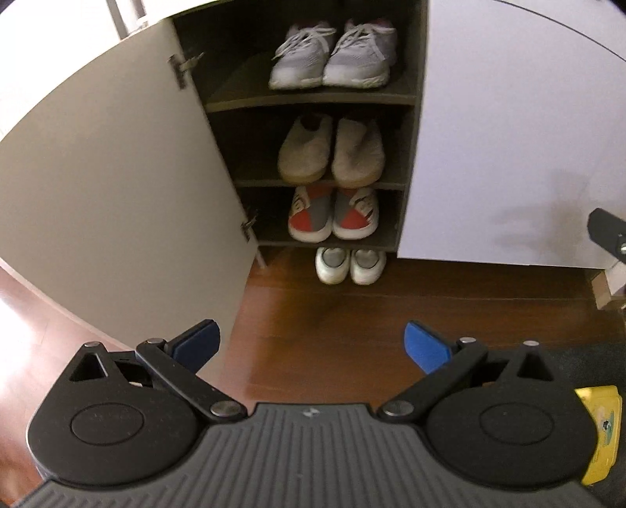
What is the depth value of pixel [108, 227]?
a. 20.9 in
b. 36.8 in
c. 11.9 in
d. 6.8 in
c. 11.9 in
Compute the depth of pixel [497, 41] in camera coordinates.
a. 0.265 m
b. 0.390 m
a. 0.265 m
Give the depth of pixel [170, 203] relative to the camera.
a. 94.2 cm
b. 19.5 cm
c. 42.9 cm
c. 42.9 cm
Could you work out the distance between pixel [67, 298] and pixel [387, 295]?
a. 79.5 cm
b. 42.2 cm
a. 79.5 cm
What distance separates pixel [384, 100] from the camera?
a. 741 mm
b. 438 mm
b. 438 mm
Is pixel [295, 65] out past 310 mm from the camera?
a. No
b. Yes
b. Yes
